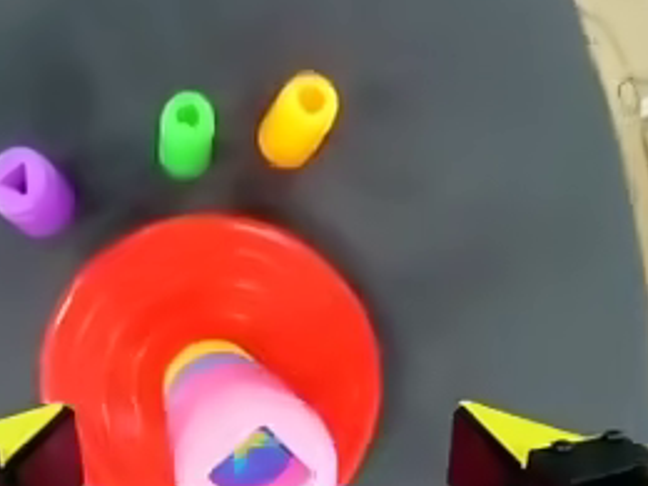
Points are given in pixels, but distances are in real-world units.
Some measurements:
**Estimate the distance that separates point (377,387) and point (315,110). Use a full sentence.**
A straight line from point (377,387) to point (315,110) would be 142 millimeters long.

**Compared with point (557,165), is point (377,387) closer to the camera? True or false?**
True.

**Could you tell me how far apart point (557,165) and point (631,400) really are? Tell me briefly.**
The distance from point (557,165) to point (631,400) is 182 millimeters.

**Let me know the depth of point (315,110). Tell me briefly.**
Point (315,110) has a depth from the camera of 249 millimeters.

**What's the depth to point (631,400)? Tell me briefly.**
The camera's distance to point (631,400) comes out to 330 millimeters.

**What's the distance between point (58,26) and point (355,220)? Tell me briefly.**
As the crow flies, point (58,26) to point (355,220) is 211 millimeters.

